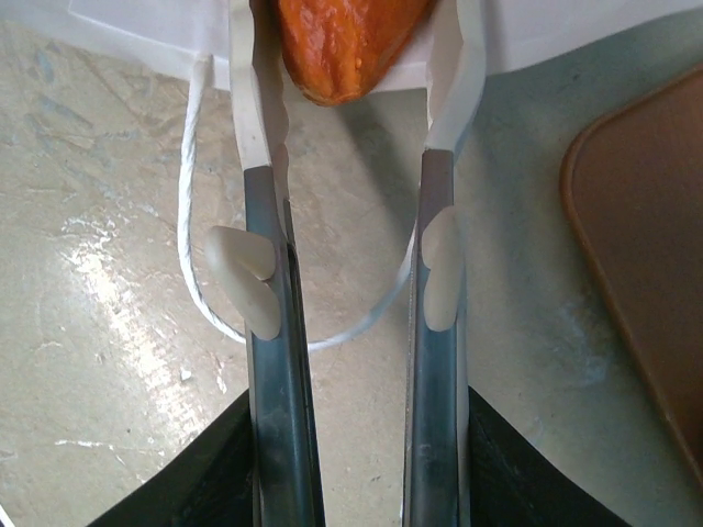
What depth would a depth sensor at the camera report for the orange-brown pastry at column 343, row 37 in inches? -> 4.4in
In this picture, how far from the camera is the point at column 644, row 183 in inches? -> 7.9in
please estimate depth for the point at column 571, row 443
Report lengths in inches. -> 7.9in
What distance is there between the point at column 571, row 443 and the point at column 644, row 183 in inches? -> 5.0in
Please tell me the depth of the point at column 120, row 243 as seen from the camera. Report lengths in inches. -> 7.1in
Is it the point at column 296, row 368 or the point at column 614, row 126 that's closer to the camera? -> The point at column 296, row 368
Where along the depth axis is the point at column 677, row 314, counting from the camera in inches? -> 8.0in
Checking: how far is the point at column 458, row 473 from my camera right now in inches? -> 3.0in
